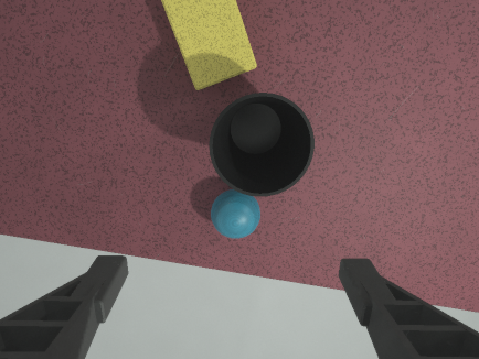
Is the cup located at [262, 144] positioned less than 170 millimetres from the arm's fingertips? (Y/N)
N
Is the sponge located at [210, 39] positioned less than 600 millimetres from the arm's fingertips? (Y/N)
Y
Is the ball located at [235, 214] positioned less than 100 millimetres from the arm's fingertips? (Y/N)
N
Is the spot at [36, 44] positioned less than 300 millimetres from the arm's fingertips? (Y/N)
N
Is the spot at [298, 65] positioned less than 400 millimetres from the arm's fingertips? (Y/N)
Y
